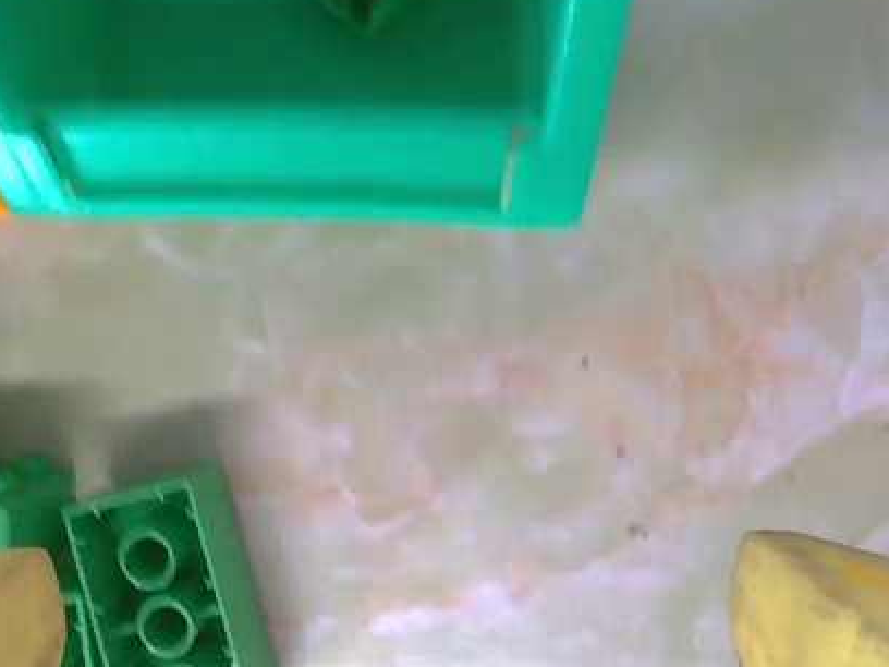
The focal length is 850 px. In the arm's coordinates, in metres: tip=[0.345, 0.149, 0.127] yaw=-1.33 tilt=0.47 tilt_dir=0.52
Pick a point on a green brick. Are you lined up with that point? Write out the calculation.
Green brick: at (166, 620)
Going straight down, the gripper lands at: (457, 411)
Gap right in the picture ≈ -0.068 m
Gap up in the picture ≈ -0.045 m
Picture right, in the arm's axes = (cos(yaw), sin(yaw)) = (cos(-1.33), sin(-1.33)) = (0.238, -0.971)
Picture up, in the arm's axes = (-sin(yaw), cos(yaw)) = (0.971, 0.238)
Move = gap right × picture right + gap up × picture up = -0.068 × (0.238, -0.971) + (-0.045) × (0.971, 0.238) = (-0.060, 0.055) m
Target = tip + move = (0.345, 0.149) + (-0.060, 0.055) = (0.285, 0.204) m
Distance to move = √((-0.060)² + 0.055²) = 0.081 m
Lined up (within 0.02 m)? 0.081 ≥ 0.02, so no
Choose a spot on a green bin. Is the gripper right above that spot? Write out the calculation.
Green bin: at (591, 9)
Going straight down, the gripper lands at: (457, 411)
Gap right in the picture ≈ 0.027 m
Gap up in the picture ≈ 0.074 m
Picture right, in the arm's axes = (cos(yaw), sin(yaw)) = (cos(-1.33), sin(-1.33)) = (0.238, -0.971)
Picture up, in the arm's axes = (-sin(yaw), cos(yaw)) = (0.971, 0.238)
Move = gap right × picture right + gap up × picture up = 0.027 × (0.238, -0.971) + 0.074 × (0.971, 0.238) = (0.078, -0.009) m
Target = tip + move = (0.345, 0.149) + (0.078, -0.009) = (0.423, 0.140) m
Distance to move = √(0.078² + (-0.009)²) = 0.079 m
Lined up (within 0.02 m)? 0.079 ≥ 0.02, so no
